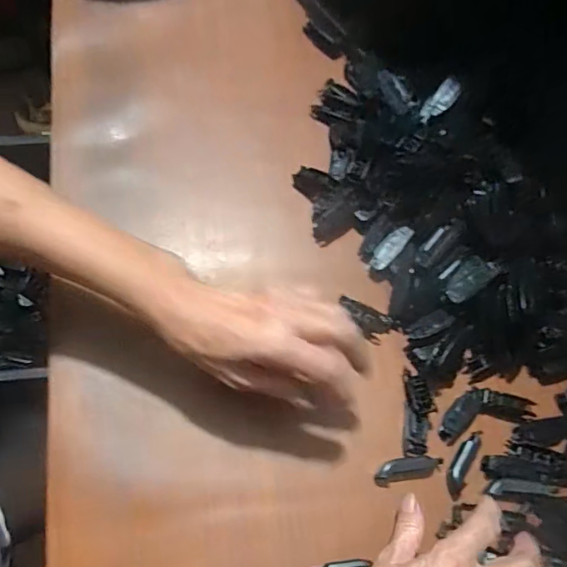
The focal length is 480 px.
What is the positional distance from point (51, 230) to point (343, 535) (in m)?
0.31

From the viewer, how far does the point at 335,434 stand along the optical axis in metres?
0.39

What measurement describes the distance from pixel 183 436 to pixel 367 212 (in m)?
0.26

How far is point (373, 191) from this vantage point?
46.4cm

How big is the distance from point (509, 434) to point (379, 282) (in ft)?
0.57

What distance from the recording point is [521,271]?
429 mm

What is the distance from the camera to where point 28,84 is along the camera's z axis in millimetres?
1060

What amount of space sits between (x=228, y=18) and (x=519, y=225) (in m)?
0.37

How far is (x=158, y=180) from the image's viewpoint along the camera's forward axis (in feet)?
1.57

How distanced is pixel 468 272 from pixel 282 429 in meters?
0.21

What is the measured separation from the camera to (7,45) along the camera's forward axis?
3.239 ft

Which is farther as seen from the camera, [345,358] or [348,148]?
[348,148]

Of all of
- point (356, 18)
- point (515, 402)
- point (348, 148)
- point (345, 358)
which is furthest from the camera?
point (356, 18)

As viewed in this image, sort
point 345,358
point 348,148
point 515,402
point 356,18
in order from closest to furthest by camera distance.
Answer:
point 345,358, point 515,402, point 348,148, point 356,18

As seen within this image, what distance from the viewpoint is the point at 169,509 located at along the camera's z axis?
0.35 metres

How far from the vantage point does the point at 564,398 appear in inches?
16.68

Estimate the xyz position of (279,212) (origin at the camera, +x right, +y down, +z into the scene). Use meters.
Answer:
(-0.006, -0.063, 0.483)

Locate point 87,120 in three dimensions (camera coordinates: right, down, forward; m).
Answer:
(-0.199, -0.156, 0.498)

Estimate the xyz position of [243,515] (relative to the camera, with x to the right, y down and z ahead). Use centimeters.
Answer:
(-3.2, 18.9, 35.5)

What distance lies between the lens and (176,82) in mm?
527

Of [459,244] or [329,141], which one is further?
[329,141]

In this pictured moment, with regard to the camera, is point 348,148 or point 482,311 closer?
point 482,311

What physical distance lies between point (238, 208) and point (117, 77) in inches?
7.80
